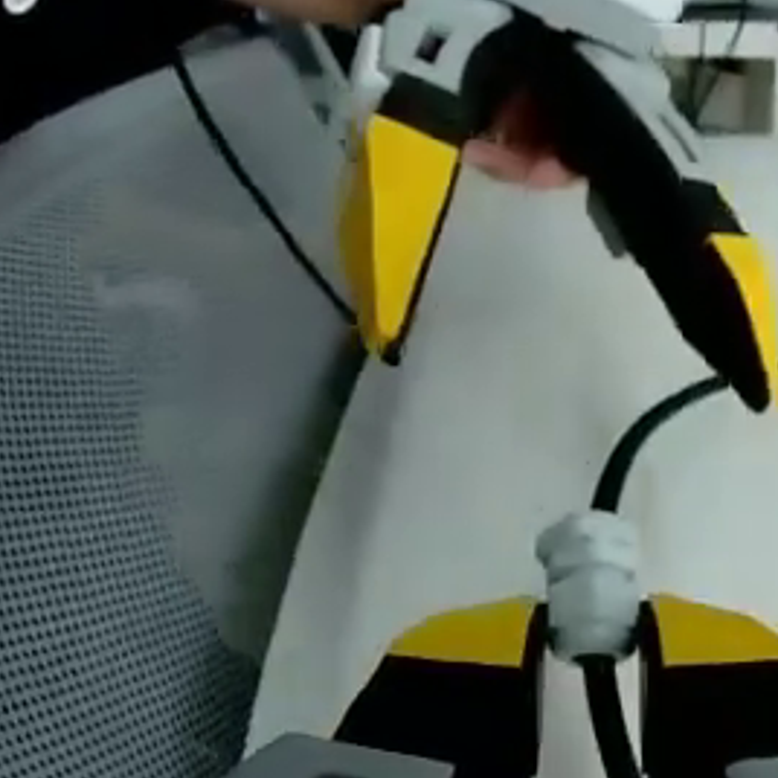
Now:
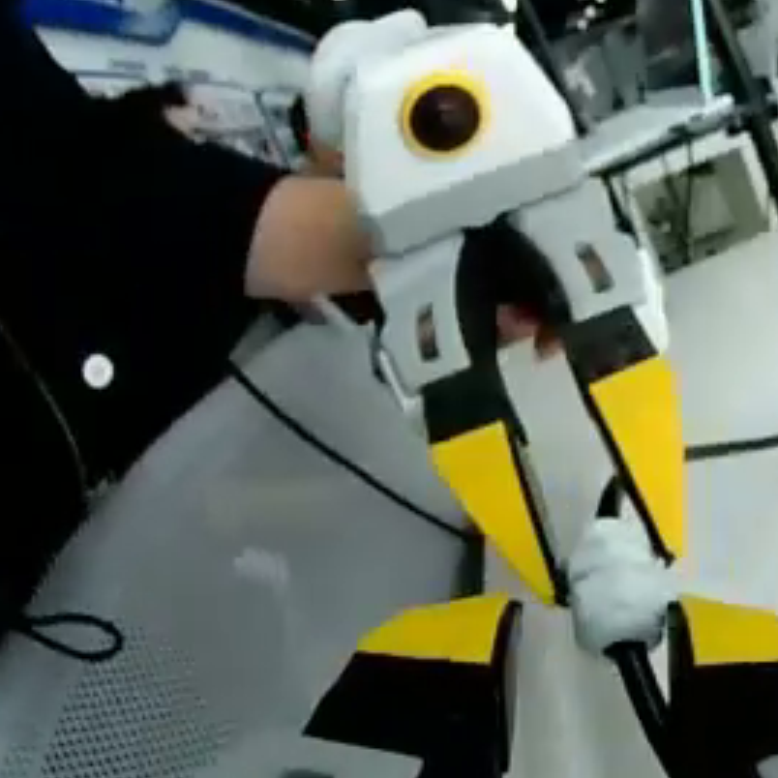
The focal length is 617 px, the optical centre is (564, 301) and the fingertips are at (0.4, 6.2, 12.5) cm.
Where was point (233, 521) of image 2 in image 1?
[119, 229]
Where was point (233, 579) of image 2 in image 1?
[101, 298]
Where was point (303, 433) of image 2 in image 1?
[229, 156]
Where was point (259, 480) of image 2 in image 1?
[165, 200]
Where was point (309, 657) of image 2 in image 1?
[162, 416]
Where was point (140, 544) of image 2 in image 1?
out of view
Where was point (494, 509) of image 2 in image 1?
[391, 285]
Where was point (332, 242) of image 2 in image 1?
out of view
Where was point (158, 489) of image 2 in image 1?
[42, 163]
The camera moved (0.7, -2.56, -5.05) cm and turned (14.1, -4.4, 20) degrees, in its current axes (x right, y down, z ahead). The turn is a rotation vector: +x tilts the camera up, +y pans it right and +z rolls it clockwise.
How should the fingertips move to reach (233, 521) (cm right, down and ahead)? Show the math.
Match in image 1: (119, 229)
Lens distortion: too large to triangulate
Depth by eye ≈ 25.4 cm
Right of the camera ≈ -16.0 cm
Down from the camera ≈ 10.6 cm
From the fingertips = (right, down, depth) − fingertips = (-16.0, 10.6, 25.4) − (0.4, 6.2, 12.5) = (-16.4, 4.4, 12.9) cm
Between the fingers? no
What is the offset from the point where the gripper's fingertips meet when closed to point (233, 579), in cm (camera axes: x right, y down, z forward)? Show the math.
Match in image 1: (101, 298)
Lens distortion: too large to triangulate
Depth by eye ≈ 22.7 cm
Right of the camera ≈ -14.8 cm
Down from the camera ≈ 12.4 cm
From the fingertips = (right, down, depth) − fingertips = (-14.8, 12.4, 22.7) − (0.4, 6.2, 12.5) = (-15.2, 6.2, 10.2) cm
Between the fingers? no
